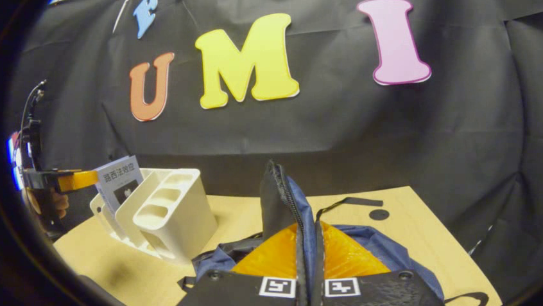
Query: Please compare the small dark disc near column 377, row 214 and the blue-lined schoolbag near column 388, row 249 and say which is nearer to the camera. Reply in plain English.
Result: The blue-lined schoolbag is closer to the camera.
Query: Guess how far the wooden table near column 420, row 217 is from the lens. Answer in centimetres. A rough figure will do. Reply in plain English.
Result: It's 41 cm away.
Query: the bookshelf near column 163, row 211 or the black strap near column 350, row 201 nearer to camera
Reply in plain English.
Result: Looks like the bookshelf.
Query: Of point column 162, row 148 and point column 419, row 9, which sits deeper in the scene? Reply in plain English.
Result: That's point column 162, row 148.
